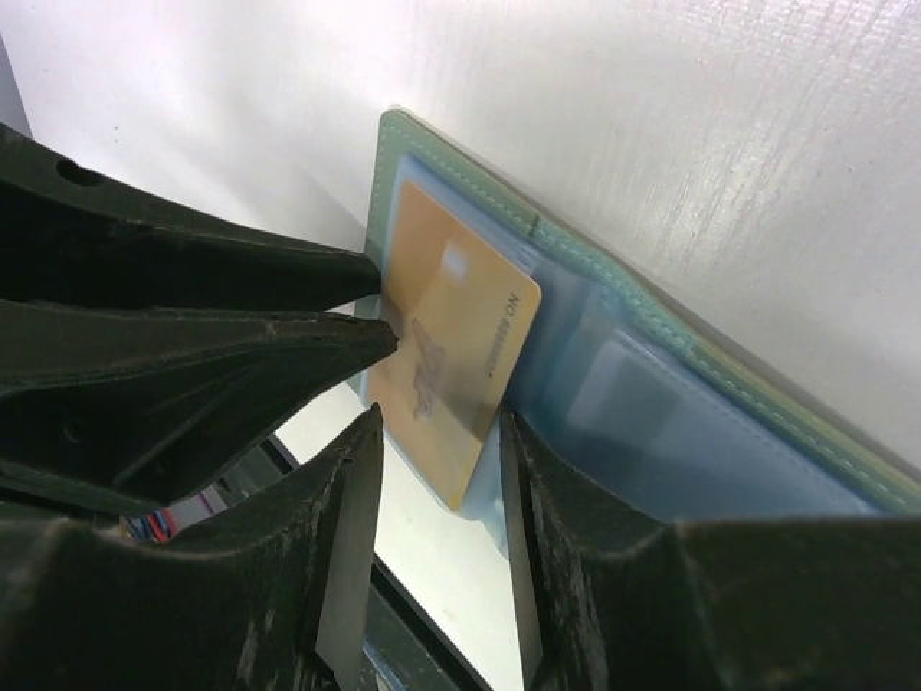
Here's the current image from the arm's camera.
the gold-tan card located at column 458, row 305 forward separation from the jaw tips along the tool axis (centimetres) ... 2.1
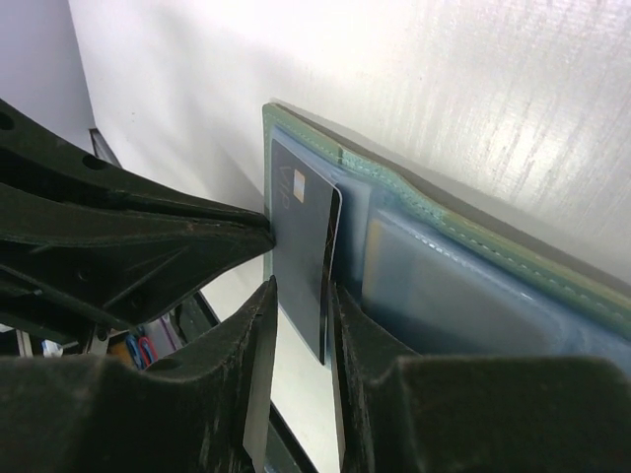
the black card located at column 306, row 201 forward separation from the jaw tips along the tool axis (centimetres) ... 2.4
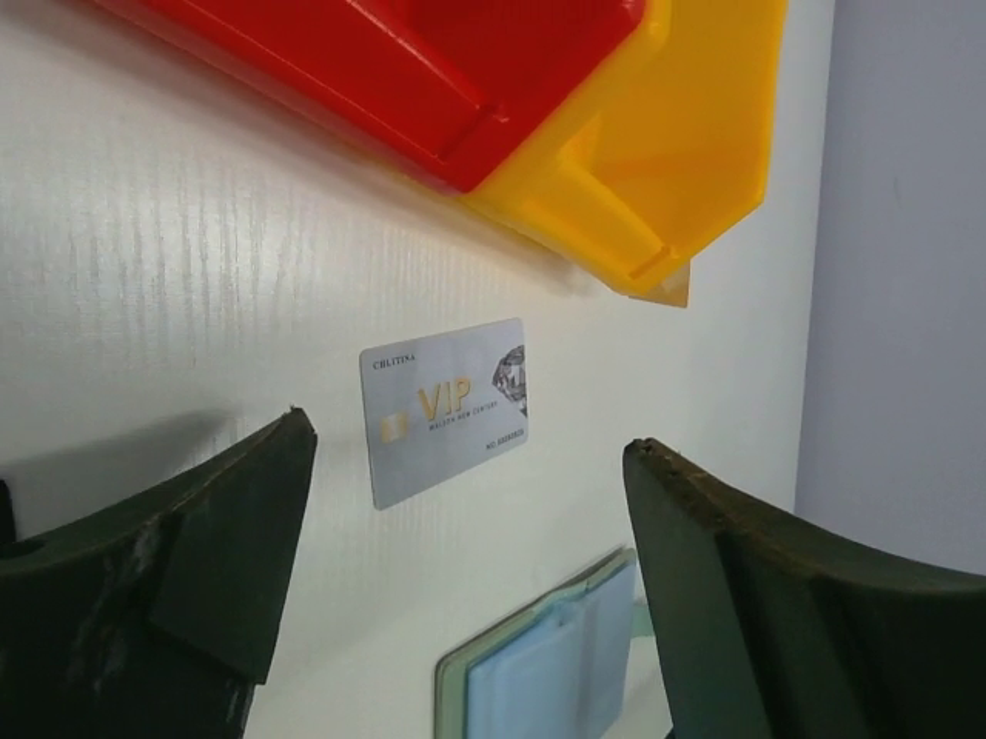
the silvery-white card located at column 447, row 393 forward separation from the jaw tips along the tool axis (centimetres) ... 5.4
